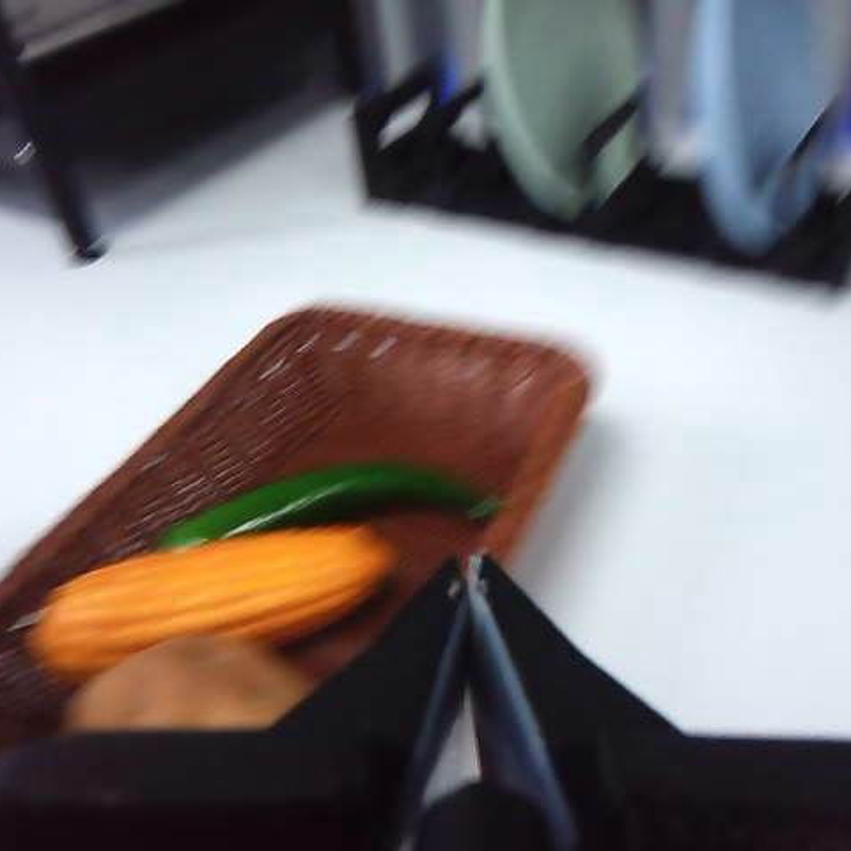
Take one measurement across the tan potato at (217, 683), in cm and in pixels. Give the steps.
Actual size ≈ 7.9 cm
Edge pixels: (83, 686), (310, 681)
Size in pixels = √((310 − 83)² + (686 − 681)²) = 227 px
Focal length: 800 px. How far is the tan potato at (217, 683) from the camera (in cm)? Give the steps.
Depth = focal length × actual size ÷ size in pixels = 800 × 7.9 ÷ 227 = 27.8 cm
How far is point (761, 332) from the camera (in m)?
0.523
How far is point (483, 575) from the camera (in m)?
0.119
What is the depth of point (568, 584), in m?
0.384
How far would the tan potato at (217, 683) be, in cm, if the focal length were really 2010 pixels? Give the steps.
Depth = focal length × actual size ÷ size in pixels = 2010 × 7.9 ÷ 227 = 70.0 cm
